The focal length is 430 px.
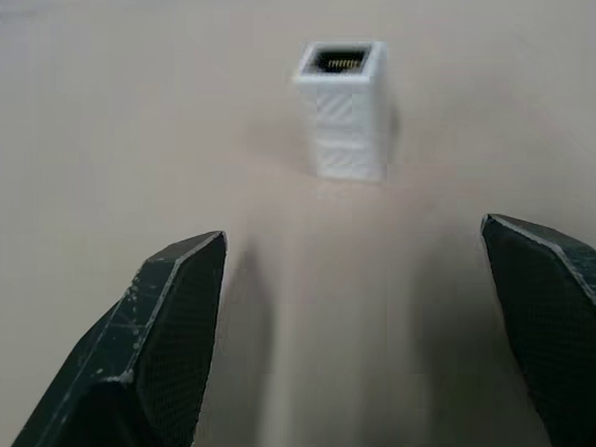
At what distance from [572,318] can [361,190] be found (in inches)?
2.79

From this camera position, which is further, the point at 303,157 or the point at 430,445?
the point at 303,157

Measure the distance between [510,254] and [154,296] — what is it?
6.6 centimetres

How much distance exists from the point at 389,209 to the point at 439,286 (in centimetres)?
2.8

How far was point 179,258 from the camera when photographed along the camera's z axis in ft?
0.25

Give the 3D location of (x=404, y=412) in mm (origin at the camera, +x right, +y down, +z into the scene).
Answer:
(21, 38, 86)

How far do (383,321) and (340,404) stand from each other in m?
0.02

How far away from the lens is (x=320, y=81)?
106 millimetres

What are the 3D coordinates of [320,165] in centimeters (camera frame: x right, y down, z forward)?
(0.7, -1.7, 12.9)

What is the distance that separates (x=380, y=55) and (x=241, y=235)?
0.06 meters

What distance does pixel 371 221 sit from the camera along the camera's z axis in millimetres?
118

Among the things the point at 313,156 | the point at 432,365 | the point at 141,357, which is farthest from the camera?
the point at 313,156

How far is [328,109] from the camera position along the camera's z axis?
0.11 metres

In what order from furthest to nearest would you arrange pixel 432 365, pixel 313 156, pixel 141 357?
pixel 313 156, pixel 432 365, pixel 141 357

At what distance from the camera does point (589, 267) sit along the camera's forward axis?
2.56 inches

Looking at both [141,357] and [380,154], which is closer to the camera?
[141,357]

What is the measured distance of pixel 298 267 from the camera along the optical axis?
0.11 meters

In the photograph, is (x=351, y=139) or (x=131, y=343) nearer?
(x=131, y=343)

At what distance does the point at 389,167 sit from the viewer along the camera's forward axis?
128mm

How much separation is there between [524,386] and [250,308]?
6.2cm

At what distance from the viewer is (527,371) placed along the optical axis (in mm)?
75

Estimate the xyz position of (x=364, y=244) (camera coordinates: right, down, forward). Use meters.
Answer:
(0.018, 0.005, 0.114)

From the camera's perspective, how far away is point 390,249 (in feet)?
0.36
